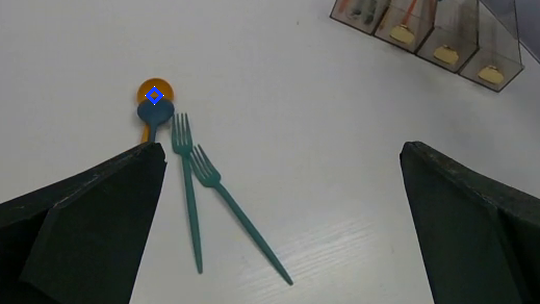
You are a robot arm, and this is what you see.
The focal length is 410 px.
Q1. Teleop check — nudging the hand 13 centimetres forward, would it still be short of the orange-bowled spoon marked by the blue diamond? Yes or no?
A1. Yes.

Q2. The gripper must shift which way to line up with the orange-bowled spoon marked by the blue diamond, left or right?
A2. Left.

